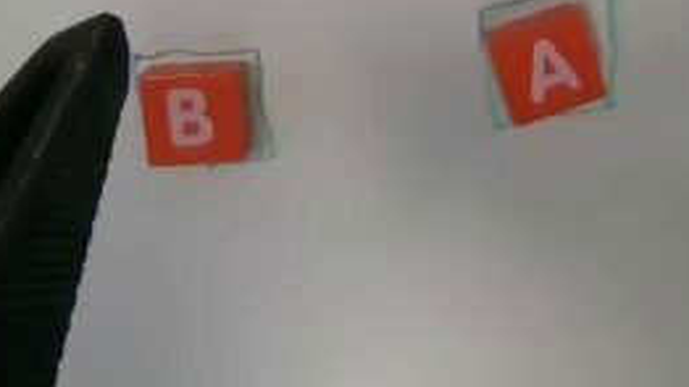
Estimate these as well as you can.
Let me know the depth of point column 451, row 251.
Approximately 0.29 m.
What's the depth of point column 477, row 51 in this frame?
Approximately 0.26 m.
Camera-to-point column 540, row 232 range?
Approximately 0.28 m.
